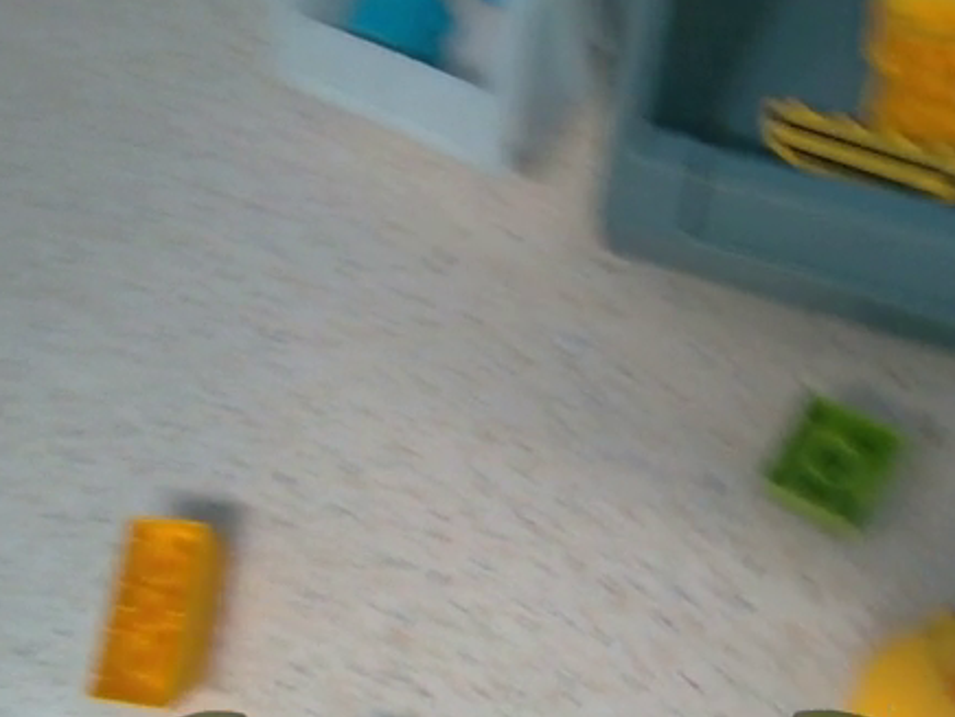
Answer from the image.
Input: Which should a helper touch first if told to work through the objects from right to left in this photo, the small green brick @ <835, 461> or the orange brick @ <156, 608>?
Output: the small green brick
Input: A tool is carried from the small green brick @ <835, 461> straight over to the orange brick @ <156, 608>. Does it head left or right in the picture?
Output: left
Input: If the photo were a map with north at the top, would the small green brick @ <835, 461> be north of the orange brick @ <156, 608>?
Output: yes
